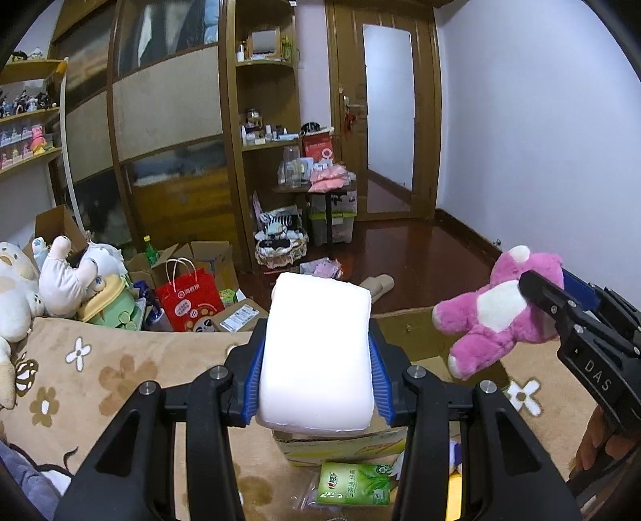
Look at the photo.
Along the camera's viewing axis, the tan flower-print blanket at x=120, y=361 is thirty-four centimetres out.
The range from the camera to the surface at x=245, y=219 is one hundred twenty-two centimetres.
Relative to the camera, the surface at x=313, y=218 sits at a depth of one hundred fifty centimetres.
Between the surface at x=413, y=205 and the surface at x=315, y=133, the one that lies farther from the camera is the surface at x=413, y=205.
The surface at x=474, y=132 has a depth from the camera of one hundred thirty-four centimetres.
